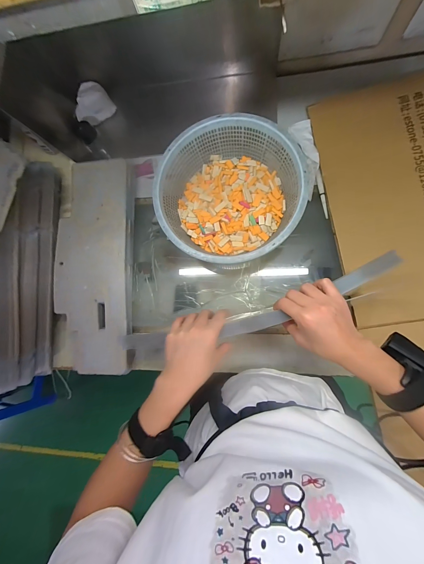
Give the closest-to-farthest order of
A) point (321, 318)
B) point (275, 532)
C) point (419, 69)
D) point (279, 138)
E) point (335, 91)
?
point (275, 532) < point (321, 318) < point (279, 138) < point (419, 69) < point (335, 91)

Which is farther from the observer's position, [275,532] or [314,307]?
[314,307]

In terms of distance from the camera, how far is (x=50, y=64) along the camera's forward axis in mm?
490

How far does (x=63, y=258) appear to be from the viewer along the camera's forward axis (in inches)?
18.78

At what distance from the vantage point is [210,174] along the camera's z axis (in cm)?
48.7

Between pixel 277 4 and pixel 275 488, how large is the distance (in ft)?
1.36

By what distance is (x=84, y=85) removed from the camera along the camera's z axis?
512 mm

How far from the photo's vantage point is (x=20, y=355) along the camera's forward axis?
438 millimetres

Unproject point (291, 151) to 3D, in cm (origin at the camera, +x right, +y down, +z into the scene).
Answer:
(13.3, -21.9, 39.1)

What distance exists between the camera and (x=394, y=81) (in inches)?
18.34

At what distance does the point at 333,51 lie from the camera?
0.46 meters

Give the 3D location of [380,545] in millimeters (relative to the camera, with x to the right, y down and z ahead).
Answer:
(101, 158, 143)

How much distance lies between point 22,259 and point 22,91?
34.0 cm

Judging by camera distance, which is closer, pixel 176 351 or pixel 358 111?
pixel 176 351

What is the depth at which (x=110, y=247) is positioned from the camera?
1.531ft

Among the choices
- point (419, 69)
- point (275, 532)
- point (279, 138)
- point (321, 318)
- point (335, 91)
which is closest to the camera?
point (275, 532)

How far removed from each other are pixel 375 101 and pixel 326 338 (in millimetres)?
543

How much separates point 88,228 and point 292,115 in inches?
18.79

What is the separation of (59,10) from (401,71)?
23.25 inches

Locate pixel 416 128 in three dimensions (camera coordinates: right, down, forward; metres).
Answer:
(0.376, -0.283, 0.431)

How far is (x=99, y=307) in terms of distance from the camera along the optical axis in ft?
1.50

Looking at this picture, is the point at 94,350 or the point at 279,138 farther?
the point at 94,350

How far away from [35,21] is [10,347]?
45.8 cm
